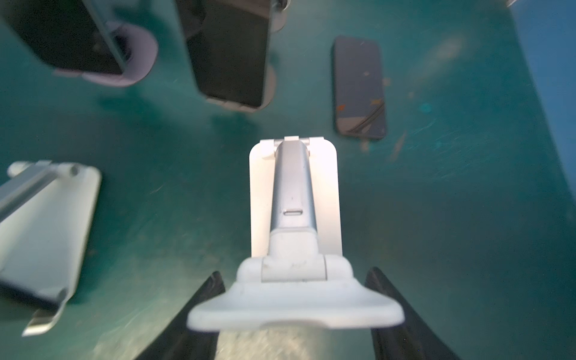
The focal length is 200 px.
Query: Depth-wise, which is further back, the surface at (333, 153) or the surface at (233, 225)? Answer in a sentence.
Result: I think the surface at (233, 225).
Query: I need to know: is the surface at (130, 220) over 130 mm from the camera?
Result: yep
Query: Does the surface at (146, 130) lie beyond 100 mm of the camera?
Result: yep
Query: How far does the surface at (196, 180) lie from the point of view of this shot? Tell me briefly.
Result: Looks like 217 mm.
